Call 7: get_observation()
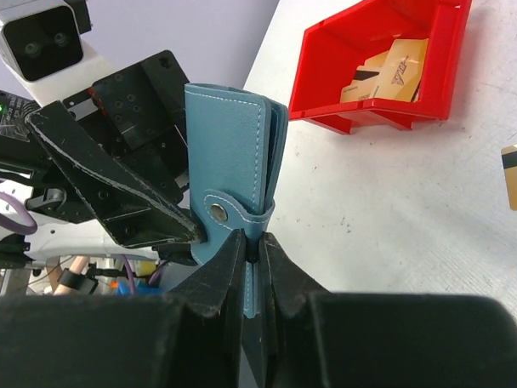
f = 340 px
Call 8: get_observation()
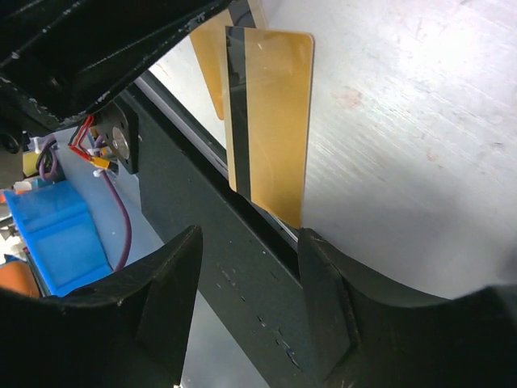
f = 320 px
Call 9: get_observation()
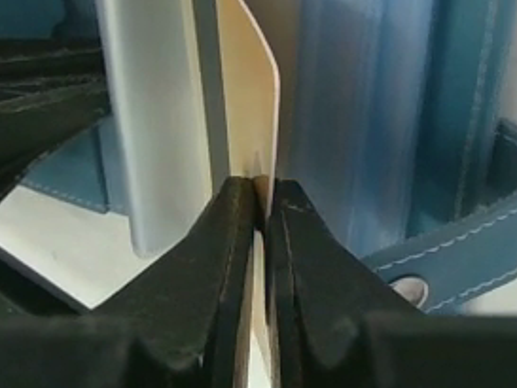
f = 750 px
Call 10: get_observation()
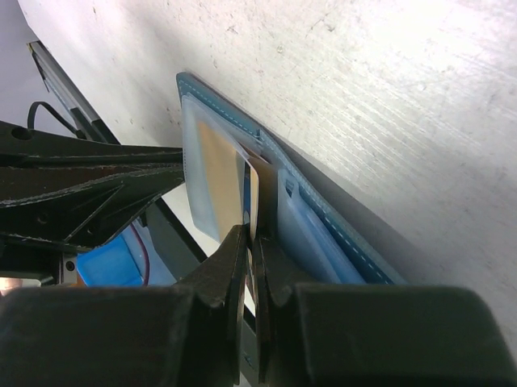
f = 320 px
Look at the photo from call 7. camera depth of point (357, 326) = 3 centimetres
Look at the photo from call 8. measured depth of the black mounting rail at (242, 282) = 22 centimetres
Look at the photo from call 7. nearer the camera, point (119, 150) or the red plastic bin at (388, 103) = Point (119, 150)
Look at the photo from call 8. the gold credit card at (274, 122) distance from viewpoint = 14 centimetres
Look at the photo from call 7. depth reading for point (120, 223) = 21 centimetres
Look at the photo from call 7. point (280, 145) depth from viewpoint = 14 centimetres
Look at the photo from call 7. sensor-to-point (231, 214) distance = 15 centimetres
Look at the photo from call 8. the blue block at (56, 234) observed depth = 57 centimetres
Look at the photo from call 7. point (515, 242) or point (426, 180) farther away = Point (426, 180)
